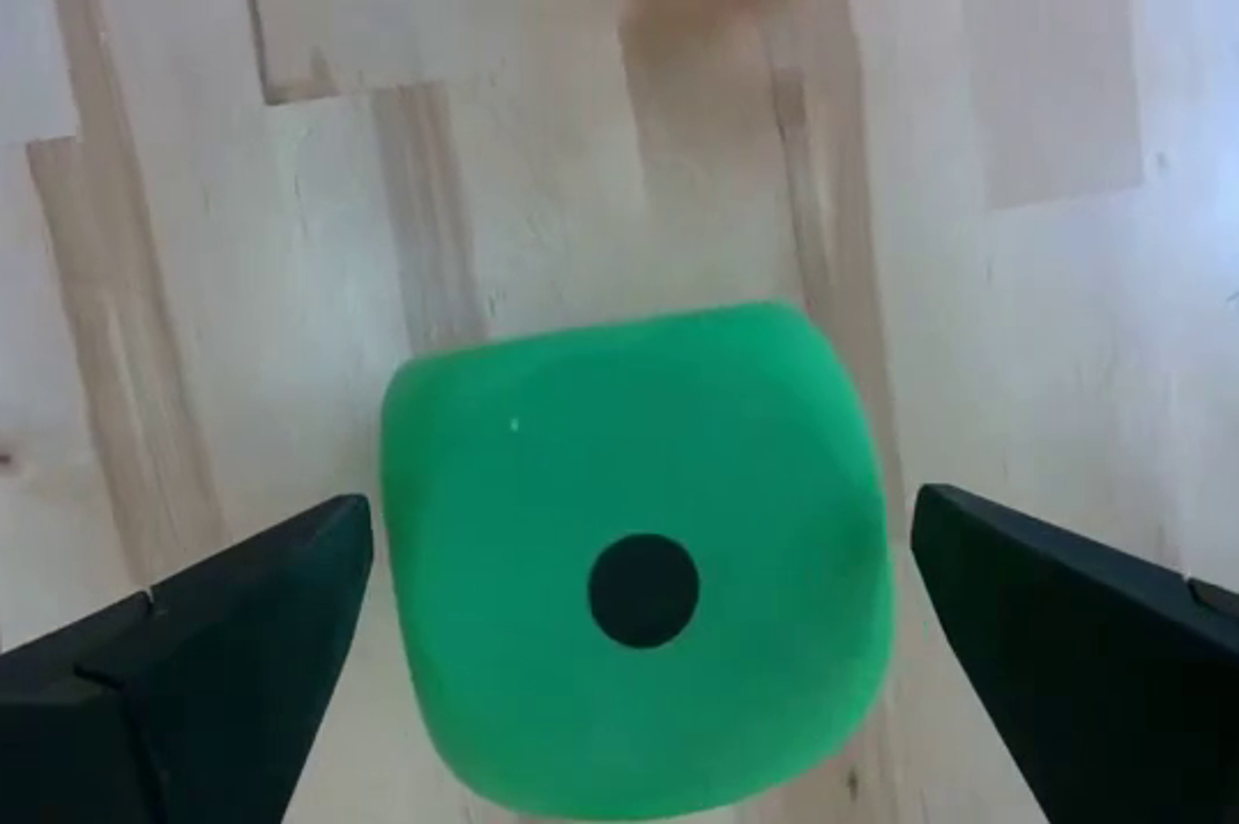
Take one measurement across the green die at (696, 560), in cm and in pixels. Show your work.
True size ≈ 7.3 cm
Endpoints: (399, 604), (882, 534)
Size in the image = √((882 - 399)² + (604 - 534)²) = 488 px
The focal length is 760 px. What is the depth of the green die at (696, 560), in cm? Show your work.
Distance from the camera = focal length · true size / size in the image = 760 · 7.3 / 488 = 11.4 cm
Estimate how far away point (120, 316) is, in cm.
18.0
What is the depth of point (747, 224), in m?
0.188
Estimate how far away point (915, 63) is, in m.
0.188
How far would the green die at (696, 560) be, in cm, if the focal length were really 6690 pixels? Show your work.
Distance from the camera = focal length · true size / size in the image = 6690 · 7.3 / 488 = 100.1 cm
